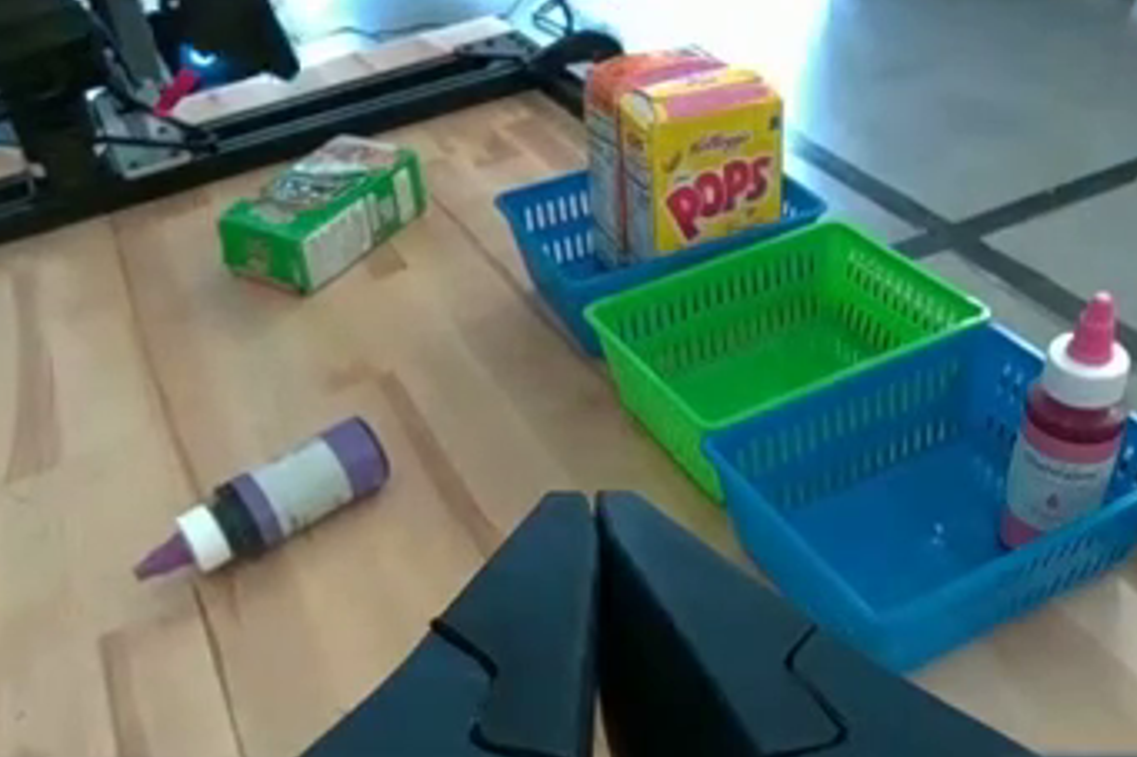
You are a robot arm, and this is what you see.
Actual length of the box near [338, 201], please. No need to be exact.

roughly 0.14m

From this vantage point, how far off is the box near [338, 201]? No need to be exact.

roughly 0.67m

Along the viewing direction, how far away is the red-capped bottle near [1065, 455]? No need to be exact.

roughly 0.40m

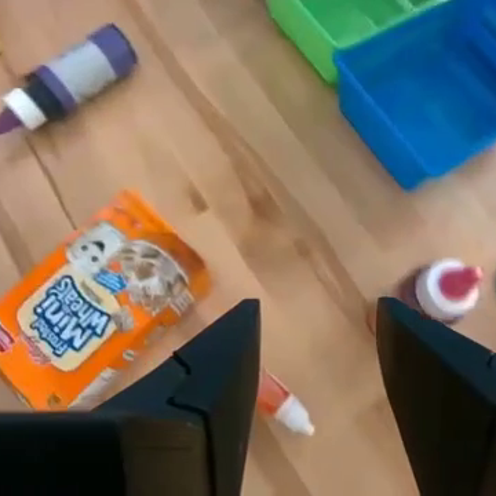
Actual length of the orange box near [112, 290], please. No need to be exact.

roughly 0.12m

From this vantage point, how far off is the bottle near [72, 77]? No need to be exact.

roughly 0.31m

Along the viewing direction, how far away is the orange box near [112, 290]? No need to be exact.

roughly 0.26m

